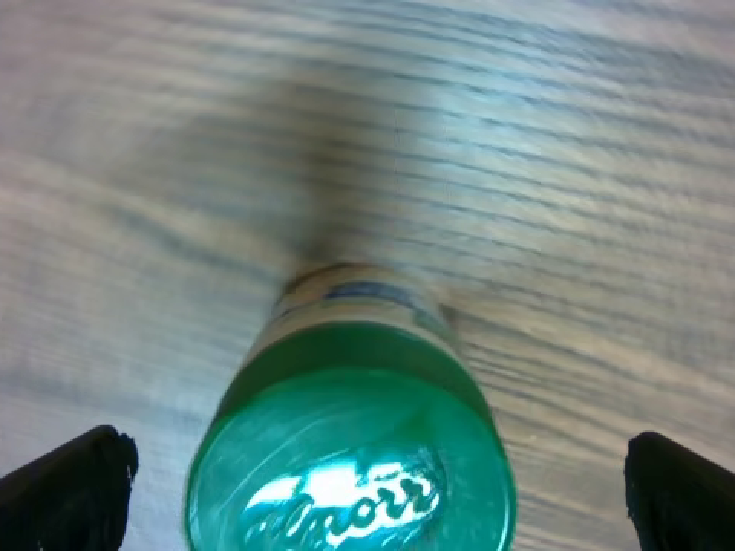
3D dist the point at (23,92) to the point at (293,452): 14.6 cm.
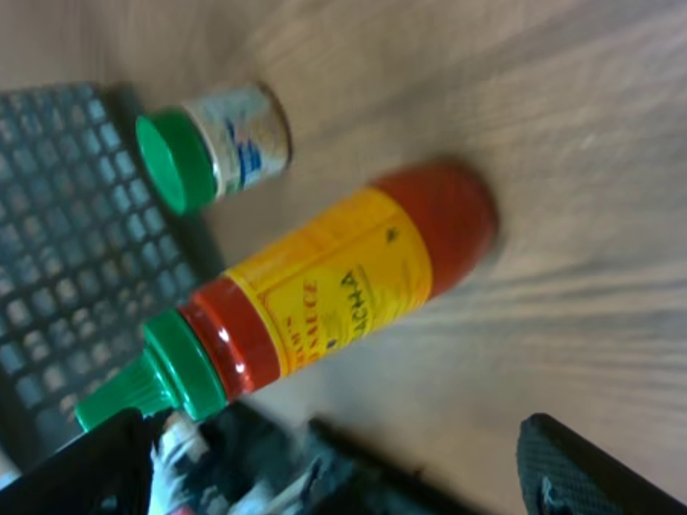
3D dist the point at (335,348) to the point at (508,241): 9.7 cm.
